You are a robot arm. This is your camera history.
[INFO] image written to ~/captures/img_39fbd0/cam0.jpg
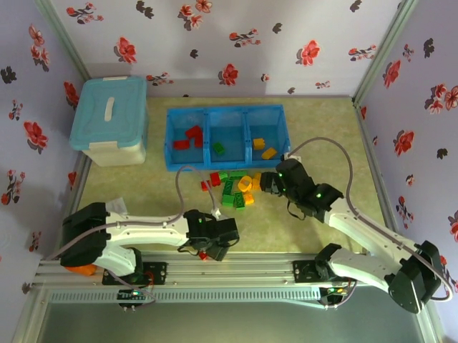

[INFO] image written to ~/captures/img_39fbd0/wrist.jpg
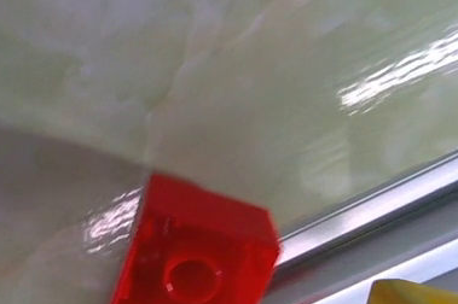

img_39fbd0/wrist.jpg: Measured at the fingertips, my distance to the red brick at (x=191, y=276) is 1.6 centimetres.
